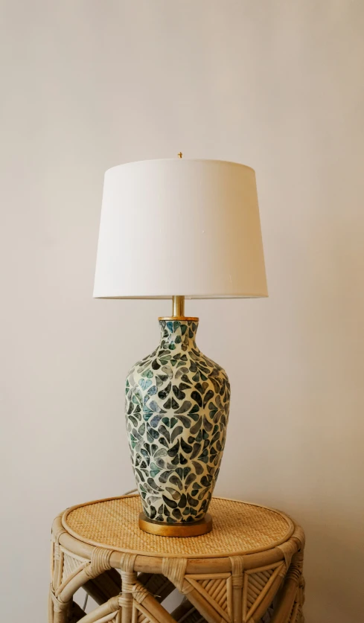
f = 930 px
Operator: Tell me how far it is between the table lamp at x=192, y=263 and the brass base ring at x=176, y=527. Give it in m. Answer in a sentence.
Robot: Measured point to point, the table lamp at x=192, y=263 and the brass base ring at x=176, y=527 are 0.5 metres apart.
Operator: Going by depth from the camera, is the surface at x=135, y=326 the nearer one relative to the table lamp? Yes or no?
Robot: No
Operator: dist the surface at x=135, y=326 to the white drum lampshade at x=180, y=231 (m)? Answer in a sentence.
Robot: The direct distance between the surface at x=135, y=326 and the white drum lampshade at x=180, y=231 works out to 0.6 metres.
